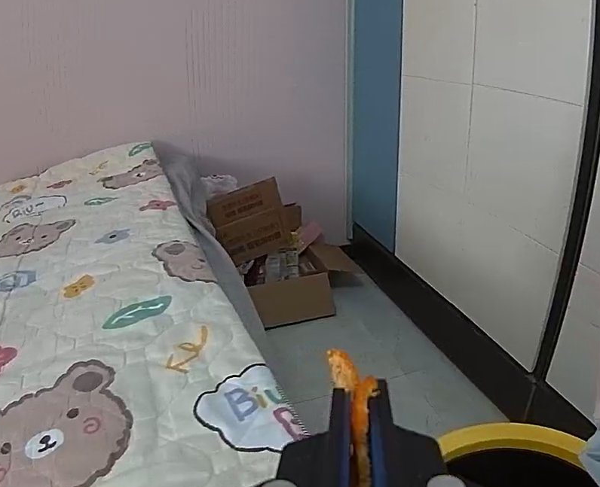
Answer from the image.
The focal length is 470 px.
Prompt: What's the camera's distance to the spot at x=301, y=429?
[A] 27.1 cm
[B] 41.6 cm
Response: [B]

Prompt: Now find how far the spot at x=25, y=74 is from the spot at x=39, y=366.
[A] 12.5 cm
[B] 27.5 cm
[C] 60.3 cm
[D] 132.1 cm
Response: [D]

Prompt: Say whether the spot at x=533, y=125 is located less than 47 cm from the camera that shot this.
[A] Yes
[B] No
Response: [B]

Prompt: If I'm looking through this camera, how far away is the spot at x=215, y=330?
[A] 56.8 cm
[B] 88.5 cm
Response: [A]

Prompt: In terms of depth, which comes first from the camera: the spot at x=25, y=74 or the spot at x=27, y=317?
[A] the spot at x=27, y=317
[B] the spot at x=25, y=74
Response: [A]

